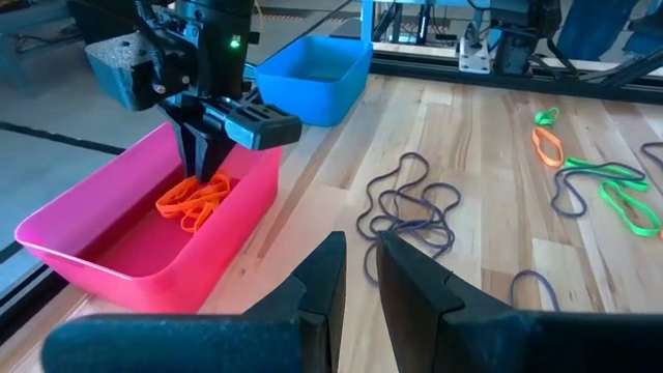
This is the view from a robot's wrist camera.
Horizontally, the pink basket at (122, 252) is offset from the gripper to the left.
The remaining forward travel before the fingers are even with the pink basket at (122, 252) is 158 millimetres.
